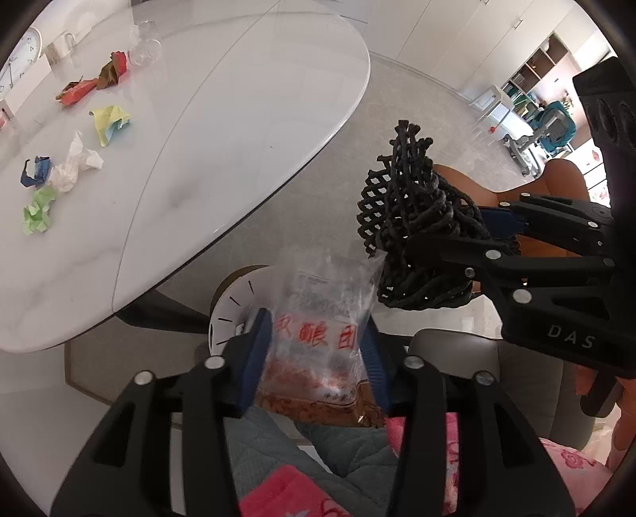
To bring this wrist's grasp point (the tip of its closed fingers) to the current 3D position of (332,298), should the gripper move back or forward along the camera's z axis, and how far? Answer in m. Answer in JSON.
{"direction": "back", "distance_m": 0.019}

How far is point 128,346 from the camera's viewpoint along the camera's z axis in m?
0.727

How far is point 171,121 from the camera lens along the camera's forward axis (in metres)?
0.214

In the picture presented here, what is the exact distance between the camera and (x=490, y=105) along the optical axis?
1.714m

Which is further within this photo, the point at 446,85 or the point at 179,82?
the point at 446,85

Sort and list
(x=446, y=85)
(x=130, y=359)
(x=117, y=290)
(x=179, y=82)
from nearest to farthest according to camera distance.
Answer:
(x=117, y=290) → (x=179, y=82) → (x=130, y=359) → (x=446, y=85)

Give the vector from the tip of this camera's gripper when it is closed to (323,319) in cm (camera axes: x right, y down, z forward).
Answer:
(0.5, -0.7, -2.1)

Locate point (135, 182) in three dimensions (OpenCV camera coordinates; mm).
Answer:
(-177, -75, 187)

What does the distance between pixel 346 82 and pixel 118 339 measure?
3.671 ft

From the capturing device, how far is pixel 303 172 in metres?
1.103

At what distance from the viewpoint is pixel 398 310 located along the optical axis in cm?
104.1

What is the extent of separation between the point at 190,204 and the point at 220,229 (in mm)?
38

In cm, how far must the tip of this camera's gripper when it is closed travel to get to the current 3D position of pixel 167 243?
14.1

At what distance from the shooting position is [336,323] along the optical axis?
10.8 centimetres

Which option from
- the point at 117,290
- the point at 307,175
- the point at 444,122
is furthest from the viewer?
the point at 444,122

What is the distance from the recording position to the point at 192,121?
0.719 feet

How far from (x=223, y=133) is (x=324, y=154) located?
1032 mm

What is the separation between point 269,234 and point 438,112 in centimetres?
180.0

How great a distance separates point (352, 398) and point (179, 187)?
0.710 ft

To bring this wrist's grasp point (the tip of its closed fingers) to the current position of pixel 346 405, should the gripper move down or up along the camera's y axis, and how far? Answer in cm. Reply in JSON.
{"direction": "down", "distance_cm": 3.2}

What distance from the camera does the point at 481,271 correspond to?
0.276 ft

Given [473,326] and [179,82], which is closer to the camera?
[179,82]

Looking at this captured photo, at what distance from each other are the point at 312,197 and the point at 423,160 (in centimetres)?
99.0

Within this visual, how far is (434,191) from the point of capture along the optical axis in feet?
0.362

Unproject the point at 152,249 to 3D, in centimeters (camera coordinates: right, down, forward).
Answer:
(-13.7, -0.7, 17.7)

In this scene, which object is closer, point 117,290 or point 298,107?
point 117,290

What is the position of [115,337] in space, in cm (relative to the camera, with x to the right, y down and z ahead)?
(-81.4, 32.4, 72.0)
